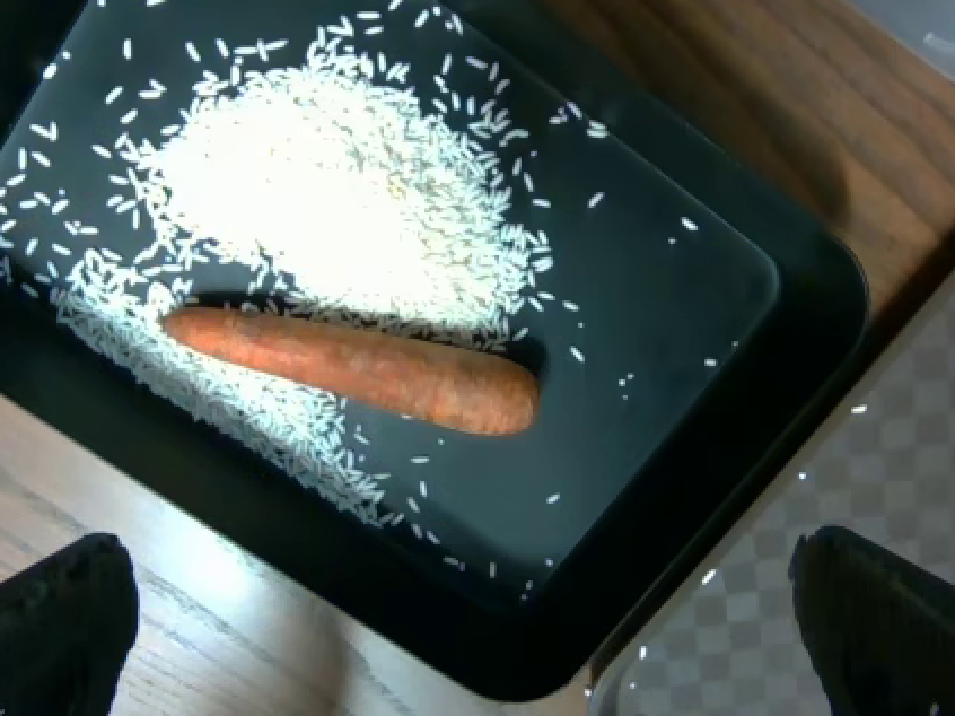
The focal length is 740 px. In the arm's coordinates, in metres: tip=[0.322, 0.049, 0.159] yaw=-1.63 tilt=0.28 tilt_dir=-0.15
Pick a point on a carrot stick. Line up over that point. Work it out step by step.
Carrot stick: pixel (461, 389)
Where the gripper would land: (444, 323)
Gap right in the picture ~ 0.006 m
Gap up in the picture ~ -0.018 m
Picture right, in the arm's axes = (cos(yaw), sin(yaw)) = (cos(-1.63), sin(-1.63)) = (-0.059, -0.998)
Picture up, in the arm's axes = (-sin(yaw), cos(yaw)) = (0.998, -0.059)
Move = gap right * picture right + gap up * picture up = 0.006 * (-0.059, -0.998) + (-0.018) * (0.998, -0.059) = (-0.018, -0.005) m
New position = tip + move = (0.322, 0.049) + (-0.018, -0.005) = (0.304, 0.044) m
Distance to move = sqrt((-0.018)**2 + (-0.005)**2) = 0.019 m
Already lined up (within 0.02 m)? 0.019 < 0.02, so yes
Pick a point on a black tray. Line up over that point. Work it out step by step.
Black tray: pixel (737, 294)
Where the gripper would land: (444, 323)
Gap right in the picture ~ 0.104 m
Gap up in the picture ~ 0.011 m
Picture right, in the arm's axes = (cos(yaw), sin(yaw)) = (cos(-1.63), sin(-1.63)) = (-0.059, -0.998)
Picture up, in the arm's axes = (-sin(yaw), cos(yaw)) = (0.998, -0.059)
Move = gap right * picture right + gap up * picture up = 0.104 * (-0.059, -0.998) + 0.011 * (0.998, -0.059) = (0.005, -0.104) m
New position = tip + move = (0.322, 0.049) + (0.005, -0.104) = (0.327, -0.055) m
Distance to move = sqrt(0.005**2 + (-0.104)**2) = 0.104 m
Already lined up (within 0.02 m)? 0.104 >= 0.02, so no
